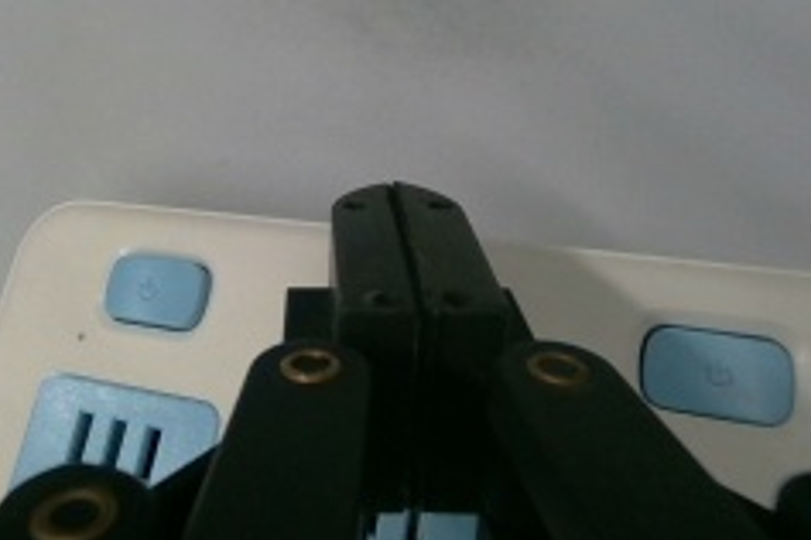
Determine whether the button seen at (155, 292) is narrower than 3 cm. Yes.
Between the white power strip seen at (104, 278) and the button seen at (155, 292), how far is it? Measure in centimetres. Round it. Close to 1 cm.
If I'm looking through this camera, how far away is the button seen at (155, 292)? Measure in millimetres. 125 mm from the camera.
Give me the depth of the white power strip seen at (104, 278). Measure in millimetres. 129 mm.
